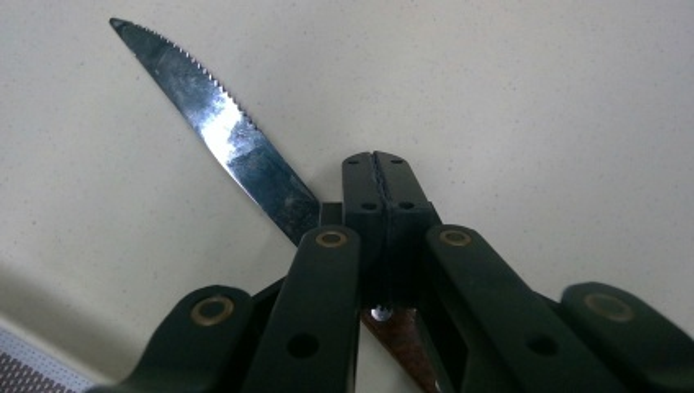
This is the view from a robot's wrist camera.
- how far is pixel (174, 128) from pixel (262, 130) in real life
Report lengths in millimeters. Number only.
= 27
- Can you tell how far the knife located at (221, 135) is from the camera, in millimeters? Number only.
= 110
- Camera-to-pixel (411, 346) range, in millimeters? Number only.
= 103
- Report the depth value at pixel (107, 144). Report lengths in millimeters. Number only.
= 108
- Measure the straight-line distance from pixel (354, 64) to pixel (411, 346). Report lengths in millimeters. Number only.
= 87
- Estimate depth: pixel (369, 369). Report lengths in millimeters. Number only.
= 110
